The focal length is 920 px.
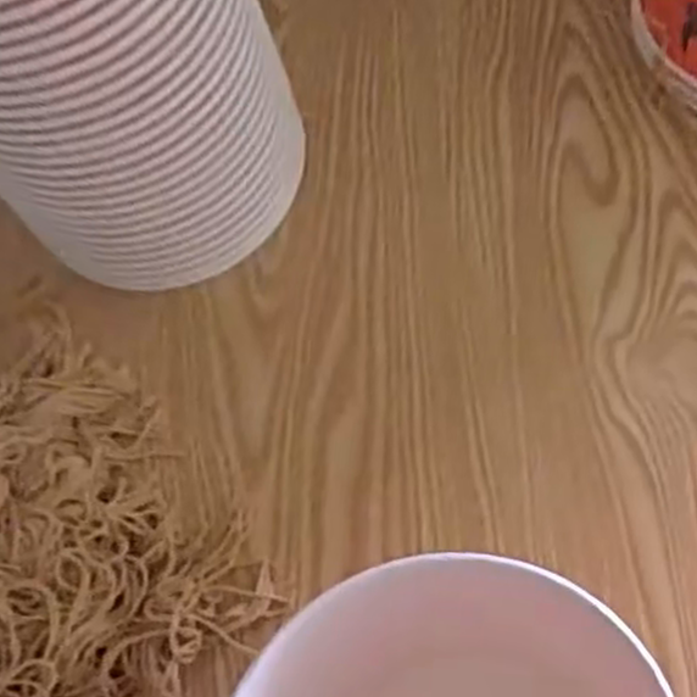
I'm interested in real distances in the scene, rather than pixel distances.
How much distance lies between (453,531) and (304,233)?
193 millimetres

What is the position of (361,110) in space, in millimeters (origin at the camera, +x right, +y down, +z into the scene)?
(12, -134, 581)

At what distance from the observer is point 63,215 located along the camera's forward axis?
1.679 ft

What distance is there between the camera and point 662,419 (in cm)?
46.3

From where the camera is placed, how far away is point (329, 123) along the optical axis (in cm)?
57.8

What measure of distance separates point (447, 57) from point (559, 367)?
209 mm

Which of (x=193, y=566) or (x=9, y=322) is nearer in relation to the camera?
(x=193, y=566)

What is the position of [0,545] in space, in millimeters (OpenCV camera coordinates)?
(-157, 93, 446)

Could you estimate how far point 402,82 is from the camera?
58.5cm

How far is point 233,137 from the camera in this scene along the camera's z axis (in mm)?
520

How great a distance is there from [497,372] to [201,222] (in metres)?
0.177

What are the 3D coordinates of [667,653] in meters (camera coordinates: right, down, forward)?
(0.153, 0.145, 0.410)

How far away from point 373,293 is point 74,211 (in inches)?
6.02

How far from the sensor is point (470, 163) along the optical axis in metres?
0.552

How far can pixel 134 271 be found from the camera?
0.539m

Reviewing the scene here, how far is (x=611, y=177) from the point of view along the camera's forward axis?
1.739 feet

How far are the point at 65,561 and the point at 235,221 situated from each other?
8.00 inches

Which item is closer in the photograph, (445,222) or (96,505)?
(96,505)

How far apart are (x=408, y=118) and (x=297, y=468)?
0.721ft

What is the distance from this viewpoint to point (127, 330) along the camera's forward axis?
0.542 meters

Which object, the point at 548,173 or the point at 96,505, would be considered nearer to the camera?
the point at 96,505
